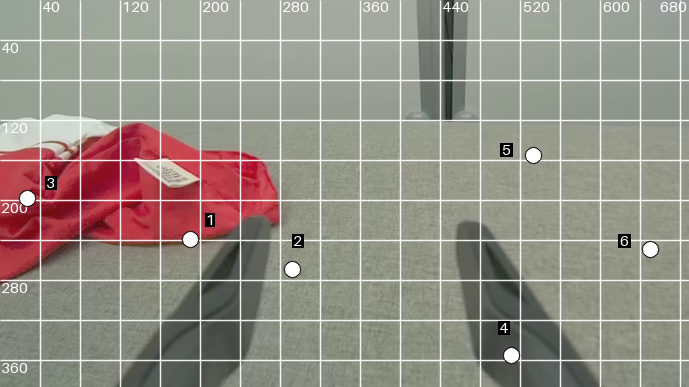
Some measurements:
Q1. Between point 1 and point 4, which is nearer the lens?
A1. Point 4.

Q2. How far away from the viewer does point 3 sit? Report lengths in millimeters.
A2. Approximately 270 millimeters.

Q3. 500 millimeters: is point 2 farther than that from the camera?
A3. No.

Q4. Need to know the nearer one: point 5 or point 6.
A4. Point 6.

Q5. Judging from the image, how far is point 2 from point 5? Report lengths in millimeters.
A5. Approximately 193 millimeters.

